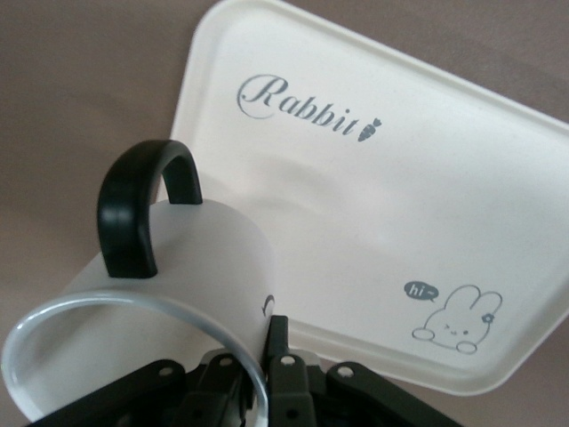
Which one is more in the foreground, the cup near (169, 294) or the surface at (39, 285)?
The cup near (169, 294) is in front.
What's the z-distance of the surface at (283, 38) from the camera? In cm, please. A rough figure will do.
Around 19 cm.
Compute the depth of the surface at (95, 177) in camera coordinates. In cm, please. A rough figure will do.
Maybe 23 cm.
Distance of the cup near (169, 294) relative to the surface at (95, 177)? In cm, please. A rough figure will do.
They're about 17 cm apart.
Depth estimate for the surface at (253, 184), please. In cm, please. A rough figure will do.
Its depth is about 23 cm.
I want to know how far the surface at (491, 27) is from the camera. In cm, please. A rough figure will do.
About 19 cm from the camera.
